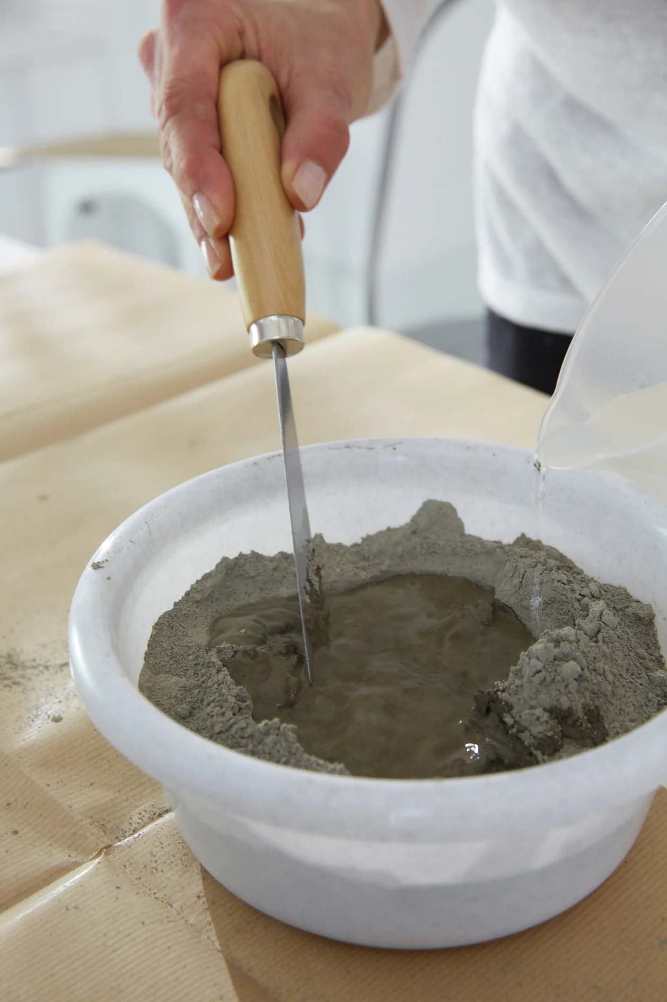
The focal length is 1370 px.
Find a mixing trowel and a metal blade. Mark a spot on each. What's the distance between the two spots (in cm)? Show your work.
Mixing trowel: pixel (268, 265), depth ≈ 52.5 cm
Metal blade: pixel (295, 488), depth ≈ 53.6 cm
Gap in the image plane ≈ 8.6 cm
Depth gap = 53.6 − 52.5 = 1.1 cm
Straight-line distance = √(gap in the image plane² + depth gap²) = √(8.6² + 1.1²) = 8.7 cm
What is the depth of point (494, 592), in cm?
53.1
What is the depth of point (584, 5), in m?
0.671
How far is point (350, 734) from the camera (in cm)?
45.4
